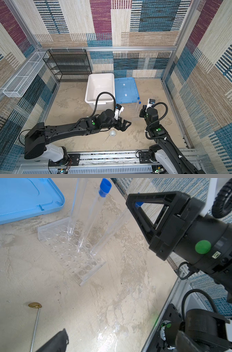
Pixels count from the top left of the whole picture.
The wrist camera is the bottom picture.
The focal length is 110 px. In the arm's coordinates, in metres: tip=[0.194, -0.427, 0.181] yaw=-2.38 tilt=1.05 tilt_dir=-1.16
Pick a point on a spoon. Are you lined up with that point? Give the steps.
Spoon: pixel (35, 329)
Where the gripper would land if lowered vertically: (76, 338)
Error right in the picture ≈ -0.070 m
Error up in the picture ≈ 0.013 m
Picture right, in the arm's axes = (cos(yaw), sin(yaw)) = (cos(-2.38), sin(-2.38)) = (-0.724, -0.690)
Picture up, in the arm's axes = (-sin(yaw), cos(yaw)) = (0.690, -0.724)
Move = error right × picture right + error up × picture up = -0.070 × (-0.724, -0.690) + 0.013 × (0.690, -0.724) = (0.060, 0.039) m
Goal = tip + move = (0.194, -0.427) + (0.060, 0.039) = (0.254, -0.388) m
Distance to move = √(0.060² + 0.039²) = 0.072 m
Lined up (within 0.02 m)? 0.072 ≥ 0.02, so no
